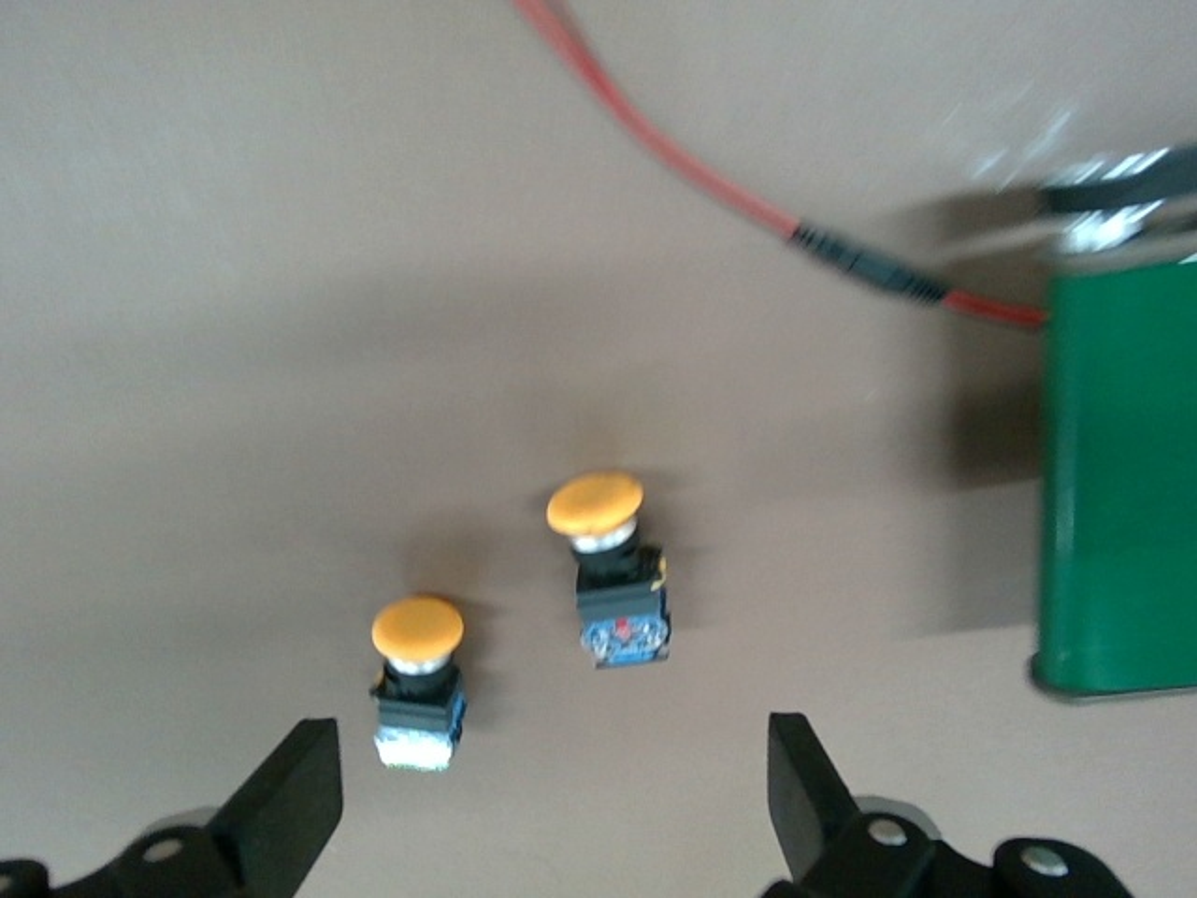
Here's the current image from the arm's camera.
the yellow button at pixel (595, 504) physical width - 1.5in
